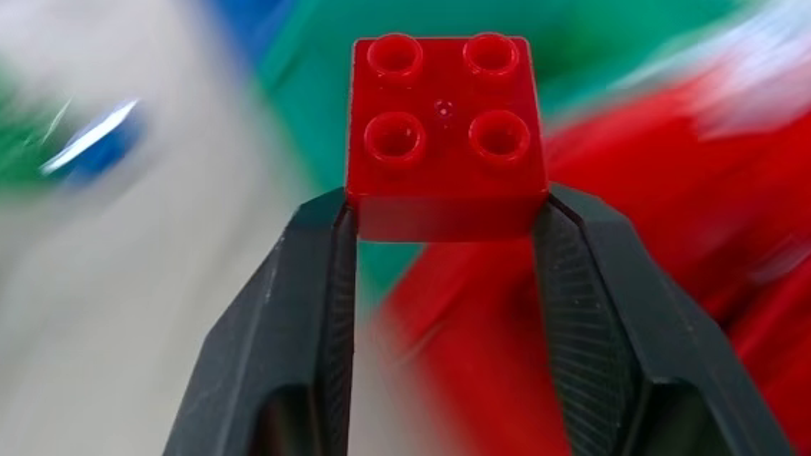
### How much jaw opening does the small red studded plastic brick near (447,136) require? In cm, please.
That'd be about 3.1 centimetres.

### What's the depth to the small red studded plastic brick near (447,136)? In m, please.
0.093 metres.

